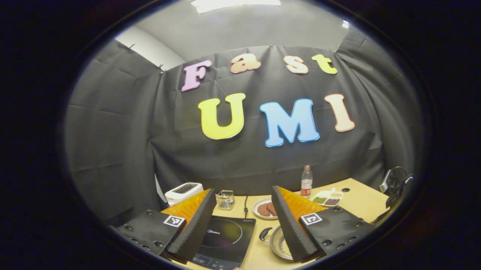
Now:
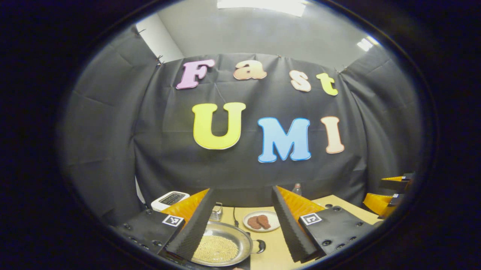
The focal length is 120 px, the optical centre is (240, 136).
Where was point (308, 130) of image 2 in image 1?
[312, 110]
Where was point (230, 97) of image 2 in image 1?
[230, 90]
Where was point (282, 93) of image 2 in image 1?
[279, 78]
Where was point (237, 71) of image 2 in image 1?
[233, 66]
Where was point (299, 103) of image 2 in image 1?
[299, 85]
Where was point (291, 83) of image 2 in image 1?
[286, 68]
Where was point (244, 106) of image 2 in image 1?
[244, 96]
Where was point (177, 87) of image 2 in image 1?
[182, 89]
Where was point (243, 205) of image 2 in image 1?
[254, 192]
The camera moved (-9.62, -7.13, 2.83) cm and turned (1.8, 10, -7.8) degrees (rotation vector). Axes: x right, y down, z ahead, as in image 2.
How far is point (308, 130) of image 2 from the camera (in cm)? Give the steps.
In image 1: (312, 110)
Lens distortion: too large to triangulate
Estimated depth ≈ 75.3 cm
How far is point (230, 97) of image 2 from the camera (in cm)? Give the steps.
In image 1: (230, 90)
Lens distortion: too large to triangulate
Estimated depth ≈ 80.3 cm
